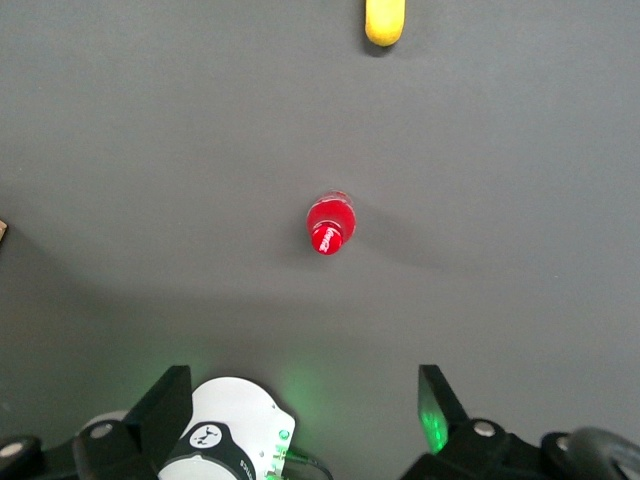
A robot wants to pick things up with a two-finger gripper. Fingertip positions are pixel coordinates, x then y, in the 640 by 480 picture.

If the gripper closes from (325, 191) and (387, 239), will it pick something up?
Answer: No

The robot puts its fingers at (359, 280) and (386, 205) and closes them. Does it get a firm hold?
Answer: No

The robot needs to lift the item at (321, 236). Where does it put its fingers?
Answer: [[304, 200], [360, 253]]

